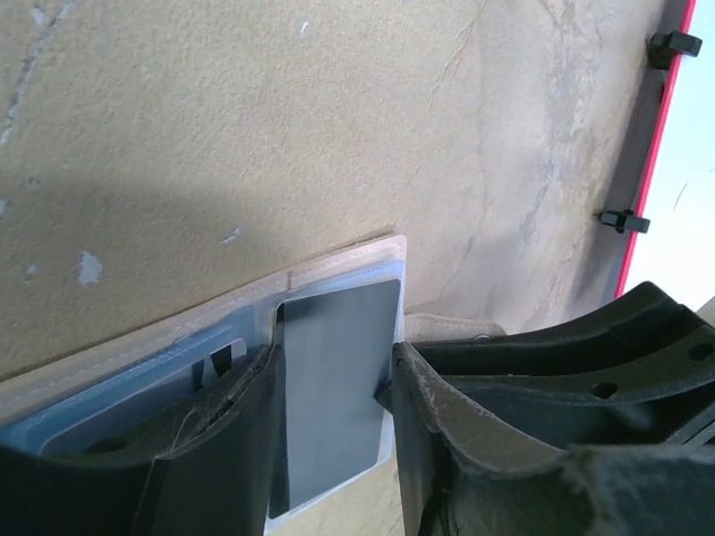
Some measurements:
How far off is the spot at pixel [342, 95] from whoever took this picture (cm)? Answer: Estimated at 14.6 centimeters.
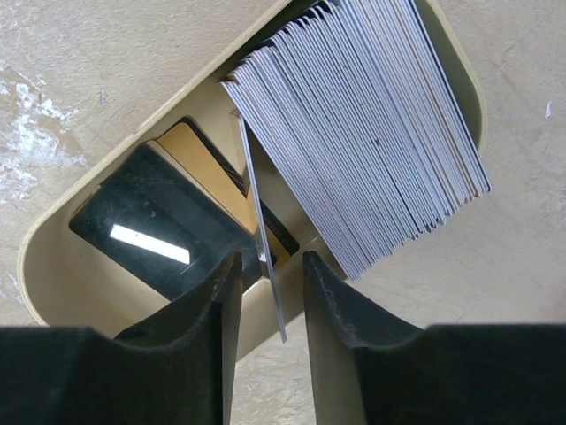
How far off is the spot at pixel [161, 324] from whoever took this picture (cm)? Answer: Estimated at 7.8 centimeters.
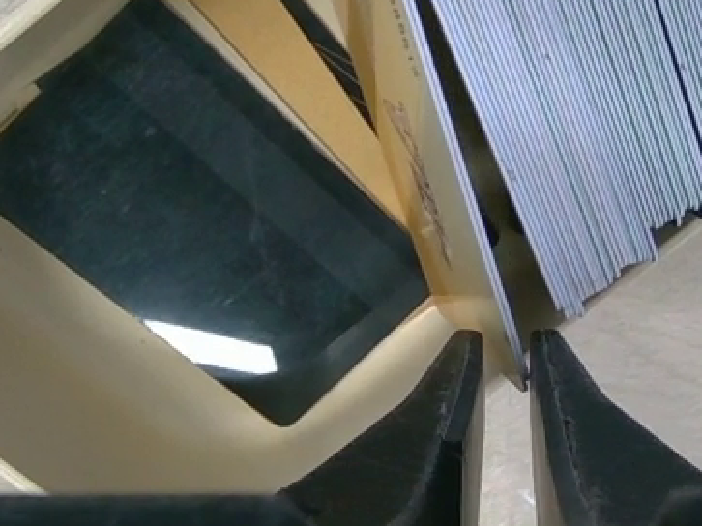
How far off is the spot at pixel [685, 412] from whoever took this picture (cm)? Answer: Estimated at 21.4 centimeters.
